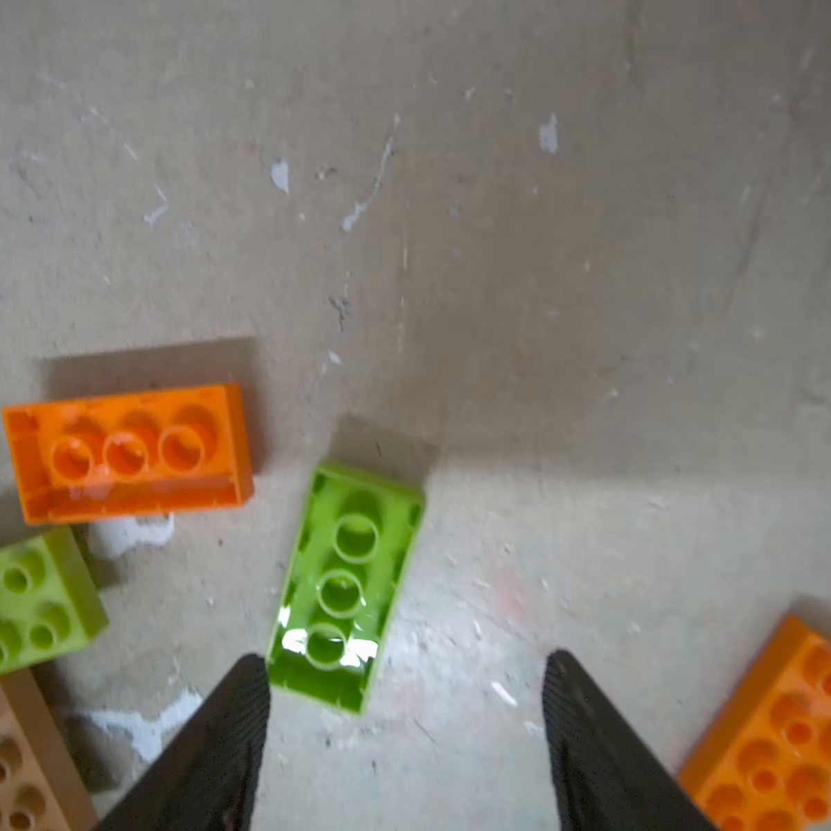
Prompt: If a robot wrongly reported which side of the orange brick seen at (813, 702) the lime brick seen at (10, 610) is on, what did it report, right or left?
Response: right

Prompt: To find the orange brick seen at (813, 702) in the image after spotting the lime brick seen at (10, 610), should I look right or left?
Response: right

